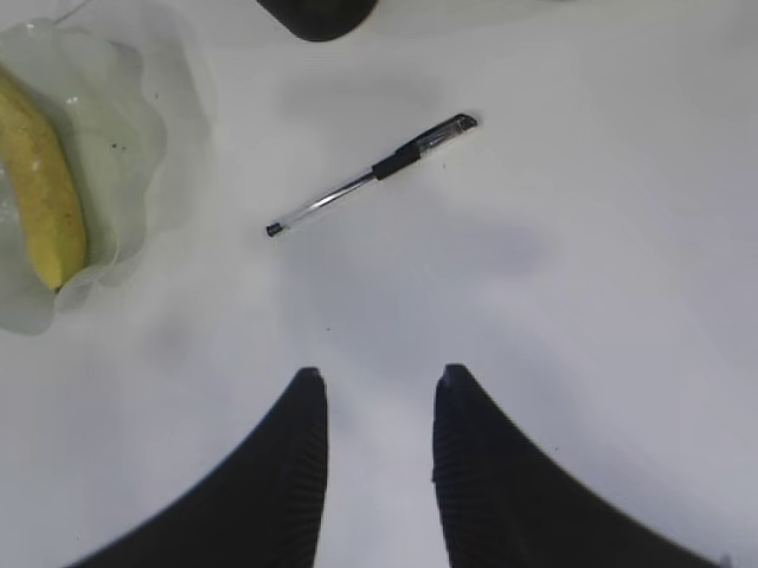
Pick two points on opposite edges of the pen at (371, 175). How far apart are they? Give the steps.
Actual size ≈ 15.0 cm
Edge pixels: (269, 236), (471, 117)
Apparent size = √((471 − 269)² + (236 − 117)²) = 234 px
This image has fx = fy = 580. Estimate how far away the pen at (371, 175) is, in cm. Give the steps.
Distance from the camera = focal length × actual size ÷ apparent size = 580 × 15.0 ÷ 234 = 37.2 cm
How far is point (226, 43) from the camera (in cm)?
41.0
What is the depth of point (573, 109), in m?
0.321
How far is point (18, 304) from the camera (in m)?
0.416
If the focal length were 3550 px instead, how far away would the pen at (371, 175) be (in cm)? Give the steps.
Distance from the camera = focal length × actual size ÷ apparent size = 3550 × 15.0 ÷ 234 = 227.6 cm
